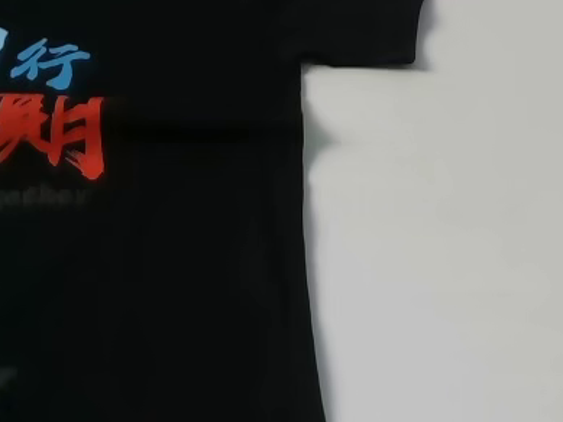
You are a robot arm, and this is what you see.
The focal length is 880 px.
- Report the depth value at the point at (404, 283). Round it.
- 44 centimeters.
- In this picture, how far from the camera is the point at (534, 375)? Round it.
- Close to 41 centimeters.
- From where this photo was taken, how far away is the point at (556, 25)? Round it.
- 56 centimeters.
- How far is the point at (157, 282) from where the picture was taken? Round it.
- Looks like 43 centimeters.
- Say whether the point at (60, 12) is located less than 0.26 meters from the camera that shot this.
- No
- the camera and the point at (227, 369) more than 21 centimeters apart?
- Yes
